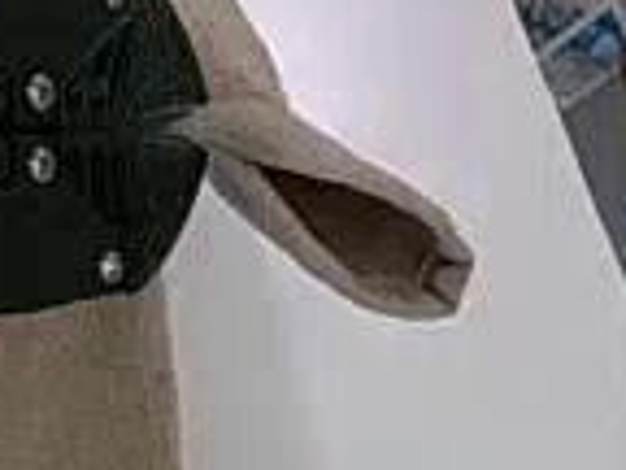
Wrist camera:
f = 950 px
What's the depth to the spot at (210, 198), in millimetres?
Approximately 474 millimetres.
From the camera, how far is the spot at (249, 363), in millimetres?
Approximately 446 millimetres.
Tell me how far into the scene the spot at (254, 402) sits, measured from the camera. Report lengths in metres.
Approximately 0.438 metres.
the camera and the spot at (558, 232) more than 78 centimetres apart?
No.
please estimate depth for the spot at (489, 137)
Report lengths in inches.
Approximately 23.9 inches.
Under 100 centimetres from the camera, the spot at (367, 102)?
Yes.
